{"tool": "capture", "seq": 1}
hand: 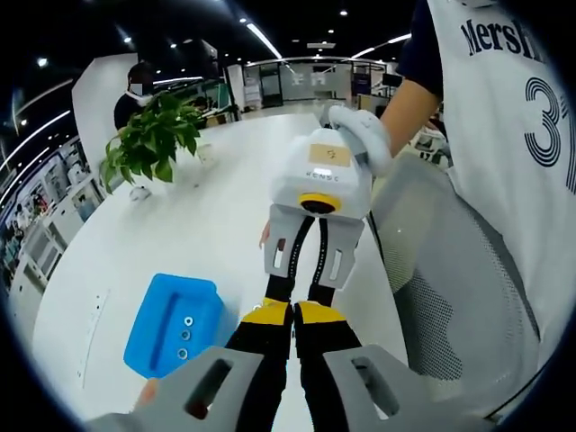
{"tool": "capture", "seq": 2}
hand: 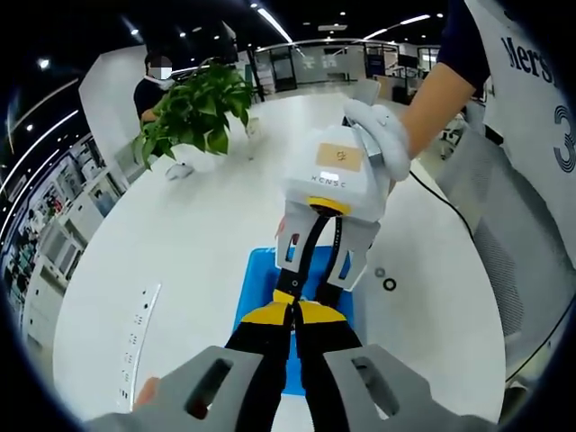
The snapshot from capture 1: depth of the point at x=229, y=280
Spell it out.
two hundred ninety-two millimetres
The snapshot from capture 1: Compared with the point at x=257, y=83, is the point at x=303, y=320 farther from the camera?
no
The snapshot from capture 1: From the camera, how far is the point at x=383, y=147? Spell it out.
one hundred eight millimetres
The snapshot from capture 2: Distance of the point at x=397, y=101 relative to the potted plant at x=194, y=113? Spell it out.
five thousand one hundred eighty millimetres
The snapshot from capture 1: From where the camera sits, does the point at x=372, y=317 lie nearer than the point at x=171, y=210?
yes
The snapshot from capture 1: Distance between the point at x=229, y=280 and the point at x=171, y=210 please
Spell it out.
three hundred thirty-two millimetres
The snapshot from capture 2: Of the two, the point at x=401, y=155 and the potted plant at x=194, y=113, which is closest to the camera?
the point at x=401, y=155
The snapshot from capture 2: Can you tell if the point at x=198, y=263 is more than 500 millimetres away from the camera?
no
